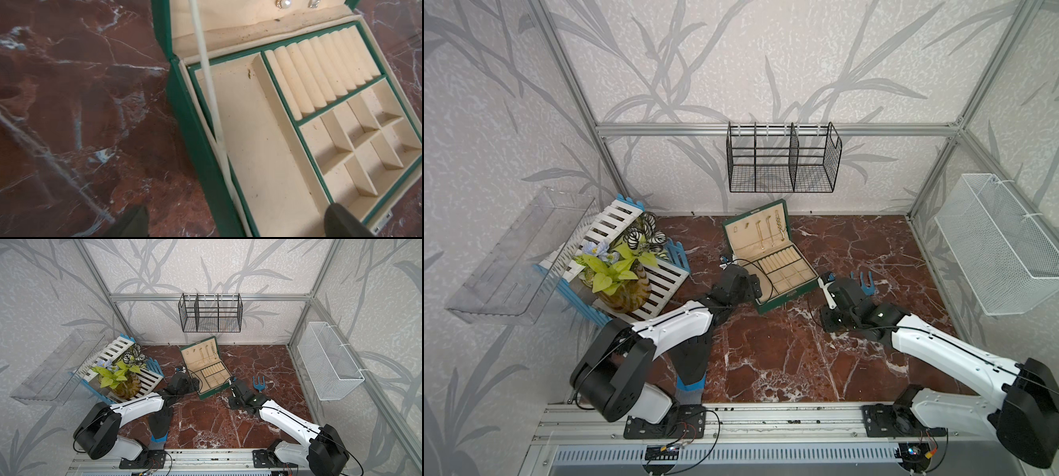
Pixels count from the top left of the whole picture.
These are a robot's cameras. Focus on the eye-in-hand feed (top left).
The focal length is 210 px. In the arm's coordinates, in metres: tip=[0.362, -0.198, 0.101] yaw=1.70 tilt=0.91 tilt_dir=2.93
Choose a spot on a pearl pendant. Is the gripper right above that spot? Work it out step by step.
Pearl pendant: at (286, 2)
Going straight down, the gripper lands at: (193, 201)
Gap right in the picture ~ 0.059 m
Gap up in the picture ~ 0.157 m
Picture right, in the arm's axes = (cos(yaw), sin(yaw)) = (cos(1.70), sin(1.70)) = (-0.129, 0.992)
Picture up, in the arm's axes = (-sin(yaw), cos(yaw)) = (-0.992, -0.129)
Move = gap right * picture right + gap up * picture up = 0.059 * (-0.129, 0.992) + 0.157 * (-0.992, -0.129) = (-0.163, 0.038) m
Goal = tip + move = (0.362, -0.198) + (-0.163, 0.038) = (0.199, -0.160) m
Distance to move = sqrt((-0.163)**2 + 0.038**2) = 0.167 m
Lined up (within 0.02 m)? 0.167 >= 0.02, so no
